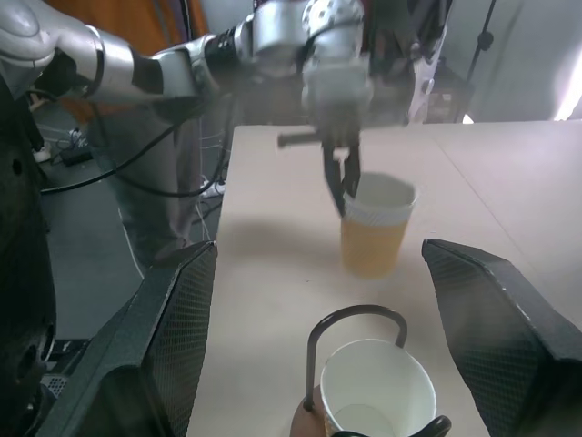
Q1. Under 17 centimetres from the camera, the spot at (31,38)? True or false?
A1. False.

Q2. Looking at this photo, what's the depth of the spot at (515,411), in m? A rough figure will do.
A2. 0.06 metres.

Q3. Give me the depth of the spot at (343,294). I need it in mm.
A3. 392 millimetres.

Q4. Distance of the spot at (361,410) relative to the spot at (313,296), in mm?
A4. 134 millimetres.

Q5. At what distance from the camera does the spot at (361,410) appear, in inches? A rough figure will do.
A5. 11 inches.

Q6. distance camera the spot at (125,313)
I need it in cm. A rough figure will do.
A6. 7 centimetres.

